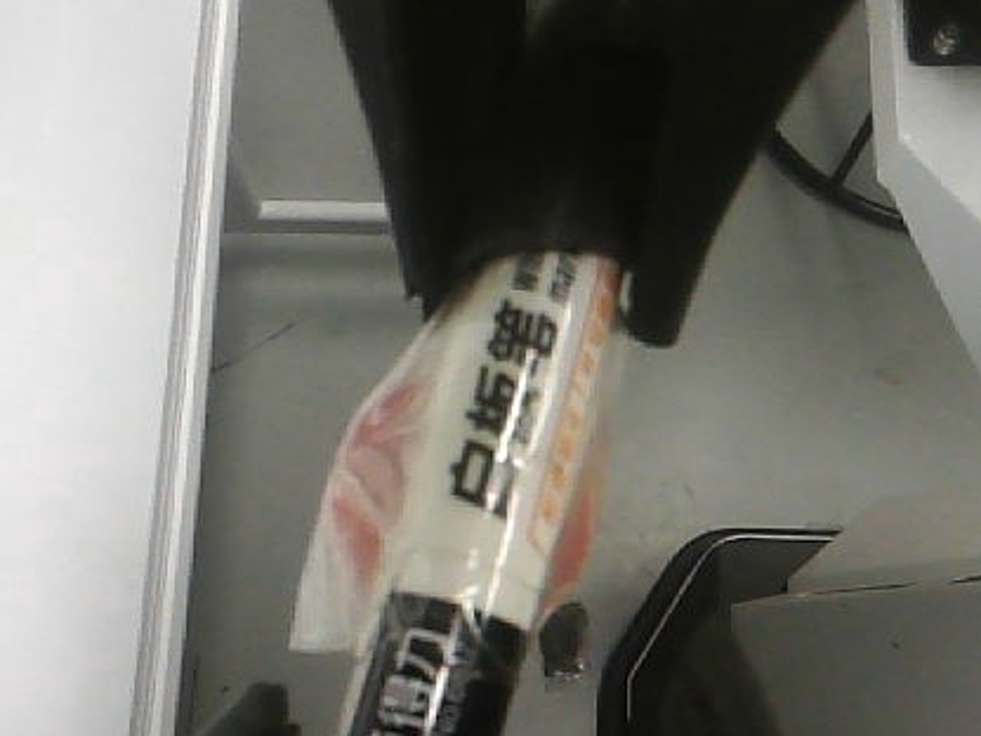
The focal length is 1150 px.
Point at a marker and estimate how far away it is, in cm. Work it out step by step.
Position in the image: (522, 343)
Edges: (356, 669), (507, 706)
Apparent size = sqrt((507 - 356)**2 + (706 - 669)**2) = 155 px
Real size ~ 1.5 cm
Depth = focal length * real size / apparent size = 1150 * 1.5 / 155 = 11.1 cm
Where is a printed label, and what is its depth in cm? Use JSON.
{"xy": [432, 704], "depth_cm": 10.5}
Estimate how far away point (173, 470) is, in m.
0.411
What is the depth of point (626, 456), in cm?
113.0
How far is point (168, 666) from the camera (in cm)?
39.8
